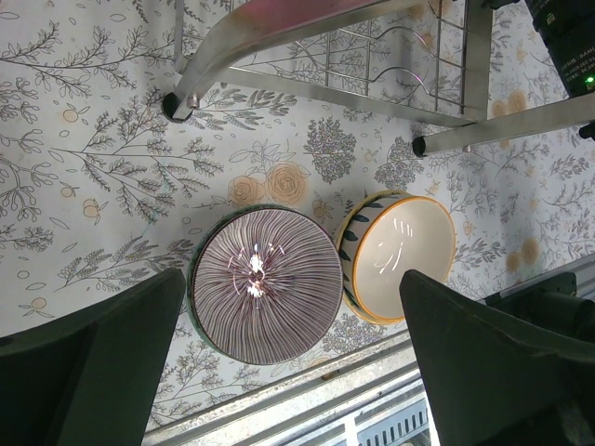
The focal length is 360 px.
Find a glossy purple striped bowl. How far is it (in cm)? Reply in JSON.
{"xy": [265, 276], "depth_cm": 30.2}
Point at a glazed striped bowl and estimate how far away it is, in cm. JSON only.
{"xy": [400, 232], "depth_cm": 33.9}
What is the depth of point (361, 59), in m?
0.365
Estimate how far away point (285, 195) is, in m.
0.335
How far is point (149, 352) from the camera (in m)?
0.114
